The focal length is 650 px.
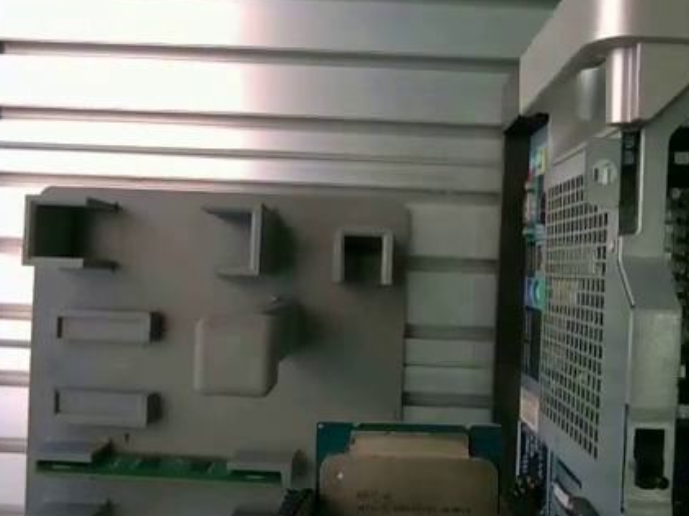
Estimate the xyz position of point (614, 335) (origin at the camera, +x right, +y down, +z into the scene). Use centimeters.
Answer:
(9.4, 2.7, 22.0)

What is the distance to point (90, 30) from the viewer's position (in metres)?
0.393

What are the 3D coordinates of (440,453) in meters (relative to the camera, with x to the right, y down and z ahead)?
(0.023, 0.047, 0.155)

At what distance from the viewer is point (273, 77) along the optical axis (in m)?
0.386

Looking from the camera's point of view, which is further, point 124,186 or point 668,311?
point 124,186

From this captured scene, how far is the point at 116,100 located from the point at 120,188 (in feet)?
0.176

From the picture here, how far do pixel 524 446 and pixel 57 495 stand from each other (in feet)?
0.890

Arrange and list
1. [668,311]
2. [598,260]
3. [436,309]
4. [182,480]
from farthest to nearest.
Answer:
[436,309] → [182,480] → [598,260] → [668,311]

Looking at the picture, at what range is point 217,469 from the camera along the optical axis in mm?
362

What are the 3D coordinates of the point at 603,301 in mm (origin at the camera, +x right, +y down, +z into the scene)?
(96, 16, 235)

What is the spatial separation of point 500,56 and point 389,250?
14.1 centimetres

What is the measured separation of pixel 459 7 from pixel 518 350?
0.667 feet

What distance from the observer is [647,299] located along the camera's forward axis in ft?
0.685

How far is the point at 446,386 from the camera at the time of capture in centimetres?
37.9

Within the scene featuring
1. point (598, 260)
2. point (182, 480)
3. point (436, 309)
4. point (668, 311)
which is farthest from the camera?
point (436, 309)

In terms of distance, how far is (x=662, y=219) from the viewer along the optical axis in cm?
22.2

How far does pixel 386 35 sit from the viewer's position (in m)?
0.383

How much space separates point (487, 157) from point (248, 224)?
145 mm

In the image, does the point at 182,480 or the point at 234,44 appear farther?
the point at 234,44

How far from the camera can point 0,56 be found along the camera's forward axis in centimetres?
39.6

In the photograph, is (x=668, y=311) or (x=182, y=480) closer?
(x=668, y=311)

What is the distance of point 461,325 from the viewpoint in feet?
1.243

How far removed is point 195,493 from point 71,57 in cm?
26.9
